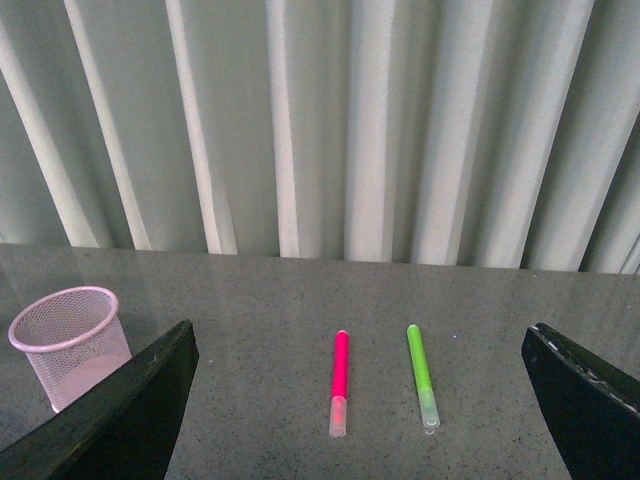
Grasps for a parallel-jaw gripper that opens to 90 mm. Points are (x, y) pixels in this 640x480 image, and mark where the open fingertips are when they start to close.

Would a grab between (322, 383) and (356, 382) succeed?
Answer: Yes

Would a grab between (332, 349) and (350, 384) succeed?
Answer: No

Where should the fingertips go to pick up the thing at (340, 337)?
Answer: [[315, 364], [366, 367]]

